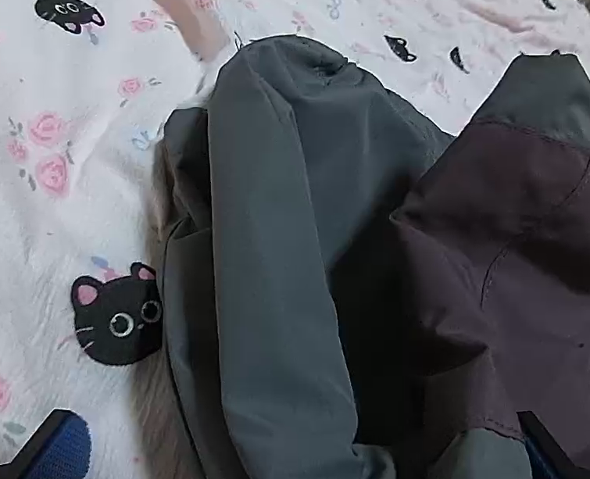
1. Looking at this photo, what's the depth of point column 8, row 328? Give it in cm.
I'd estimate 9.1 cm.
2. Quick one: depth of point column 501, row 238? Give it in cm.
That's 12.5 cm.
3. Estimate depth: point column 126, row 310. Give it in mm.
113 mm or so.
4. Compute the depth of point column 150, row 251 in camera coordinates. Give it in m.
Its depth is about 0.127 m.
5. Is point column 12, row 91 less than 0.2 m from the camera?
yes
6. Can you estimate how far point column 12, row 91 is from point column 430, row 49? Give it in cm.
Roughly 34.7 cm.
